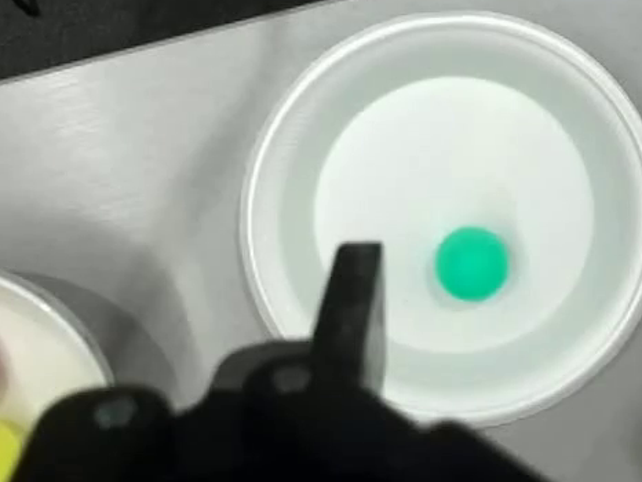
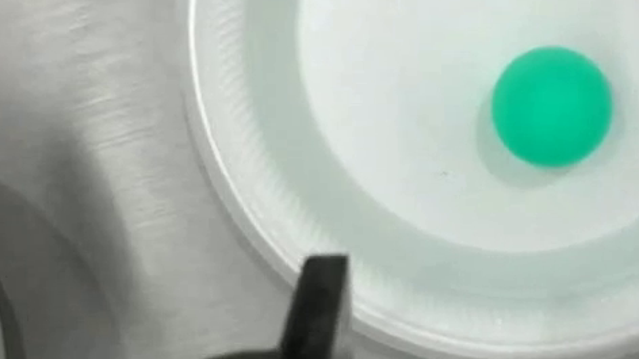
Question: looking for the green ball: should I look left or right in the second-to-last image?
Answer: right

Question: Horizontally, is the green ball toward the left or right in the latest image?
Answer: right

